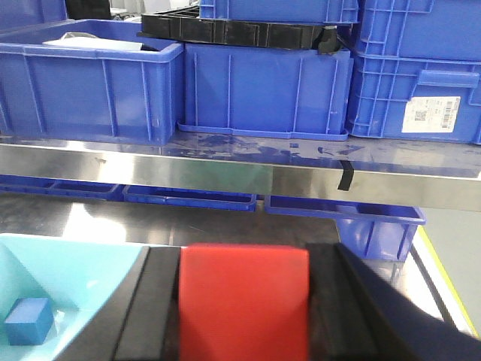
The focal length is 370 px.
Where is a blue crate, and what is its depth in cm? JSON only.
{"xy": [258, 92], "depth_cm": 74.0}
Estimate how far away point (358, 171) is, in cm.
59.9
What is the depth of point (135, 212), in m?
0.65
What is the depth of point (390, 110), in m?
0.75
